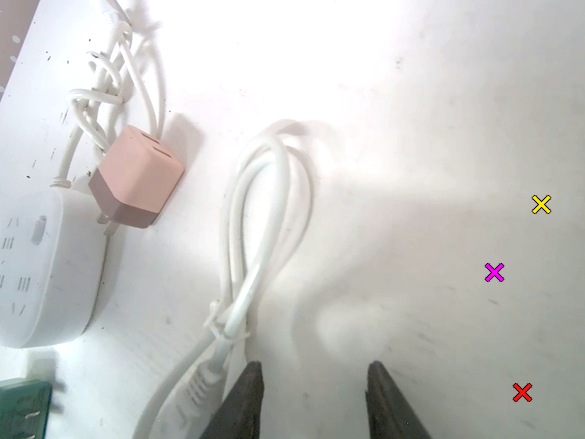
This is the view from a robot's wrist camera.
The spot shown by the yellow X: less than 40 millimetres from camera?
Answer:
No
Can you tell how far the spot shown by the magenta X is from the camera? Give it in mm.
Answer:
Approx. 84 millimetres
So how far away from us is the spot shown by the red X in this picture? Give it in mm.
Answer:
Approx. 75 millimetres
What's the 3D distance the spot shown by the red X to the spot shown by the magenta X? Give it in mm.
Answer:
Approx. 33 millimetres
